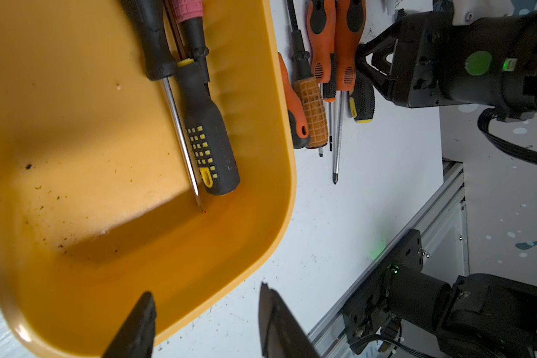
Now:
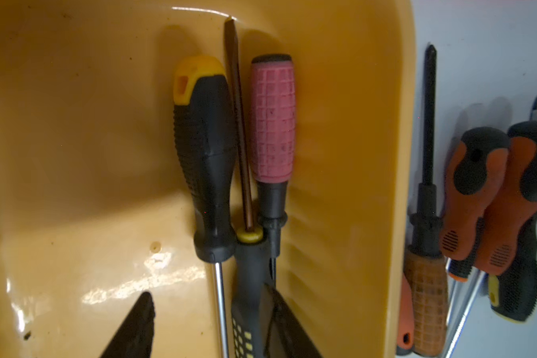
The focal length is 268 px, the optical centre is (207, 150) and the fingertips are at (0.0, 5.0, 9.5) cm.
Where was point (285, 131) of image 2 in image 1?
out of view
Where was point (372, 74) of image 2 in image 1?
out of view
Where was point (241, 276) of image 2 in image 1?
[185, 92]
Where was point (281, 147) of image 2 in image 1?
out of view
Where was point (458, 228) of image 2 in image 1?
[321, 60]
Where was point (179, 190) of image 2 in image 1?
[125, 37]
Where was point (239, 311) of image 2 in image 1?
[190, 115]
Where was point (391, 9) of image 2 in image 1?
out of view
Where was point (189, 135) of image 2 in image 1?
out of view
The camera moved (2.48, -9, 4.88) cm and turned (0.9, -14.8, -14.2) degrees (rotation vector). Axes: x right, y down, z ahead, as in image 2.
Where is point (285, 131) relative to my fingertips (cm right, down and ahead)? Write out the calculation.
In image 1: out of view, so can't triangulate
Estimated depth ≈ 12.0 cm
Right of the camera = (x - centre x) × depth / focal length = (285 - 207) × 12.0 / 268 = 3.5 cm
Down from the camera = (y - centre y) × depth / focal length = (131 - 150) × 12.0 / 268 = -0.9 cm
Offset = (right, down, depth) - fingertips = (3.5, -0.9, 12.0) - (0.0, 5.0, 9.5) = (3.5, -5.9, 2.5) cm
Is that point where the fingertips would close? no
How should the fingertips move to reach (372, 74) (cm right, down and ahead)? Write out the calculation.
In image 1: out of view, so can't triangulate
Estimated depth ≈ 8.6 cm
Right of the camera = (x - centre x) × depth / focal length = (372 - 207) × 8.6 / 268 = 5.3 cm
Down from the camera = (y - centre y) × depth / focal length = (74 - 150) × 8.6 / 268 = -2.4 cm
Offset = (right, down, depth) - fingertips = (5.3, -2.4, 8.6) - (0.0, 5.0, 9.5) = (5.3, -7.4, -0.9) cm
Is that point where the fingertips would close? no
